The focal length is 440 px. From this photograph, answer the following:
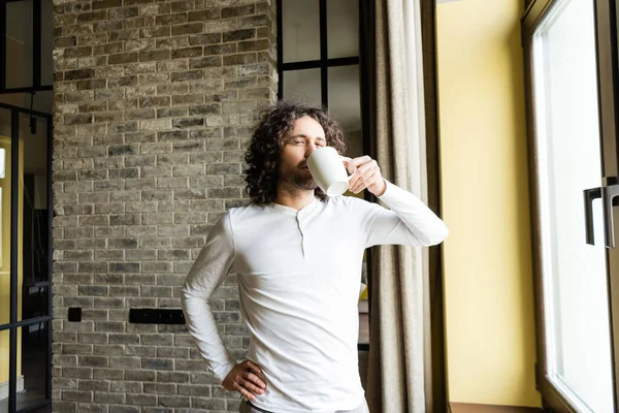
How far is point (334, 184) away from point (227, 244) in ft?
1.32

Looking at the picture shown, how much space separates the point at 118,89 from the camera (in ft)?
8.45

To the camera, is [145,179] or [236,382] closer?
[236,382]

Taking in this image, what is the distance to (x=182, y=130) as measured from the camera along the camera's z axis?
2473 millimetres

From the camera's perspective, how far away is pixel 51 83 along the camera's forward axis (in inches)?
122

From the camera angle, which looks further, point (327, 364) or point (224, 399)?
point (224, 399)

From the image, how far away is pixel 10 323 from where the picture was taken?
2945 mm

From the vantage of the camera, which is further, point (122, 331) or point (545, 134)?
point (122, 331)

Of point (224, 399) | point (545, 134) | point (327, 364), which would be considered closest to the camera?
point (327, 364)

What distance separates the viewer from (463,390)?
1.59m

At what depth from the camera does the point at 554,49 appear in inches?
55.6

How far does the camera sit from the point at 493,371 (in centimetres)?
157

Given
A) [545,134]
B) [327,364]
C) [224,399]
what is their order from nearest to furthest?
1. [327,364]
2. [545,134]
3. [224,399]

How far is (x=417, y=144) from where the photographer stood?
1.75 meters

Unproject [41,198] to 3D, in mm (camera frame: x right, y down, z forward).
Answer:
(-2378, -69, 3902)

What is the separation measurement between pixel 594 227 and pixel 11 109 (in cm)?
345

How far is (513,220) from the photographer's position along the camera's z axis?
1552 mm

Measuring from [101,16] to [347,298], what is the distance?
2399 millimetres

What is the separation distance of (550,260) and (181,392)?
1971 millimetres

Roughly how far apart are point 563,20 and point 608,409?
1.09 metres

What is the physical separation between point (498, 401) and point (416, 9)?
1555 millimetres

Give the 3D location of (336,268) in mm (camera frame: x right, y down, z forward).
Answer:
(72, 164, 1157)

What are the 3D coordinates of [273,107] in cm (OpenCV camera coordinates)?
(-11, -31, 138)
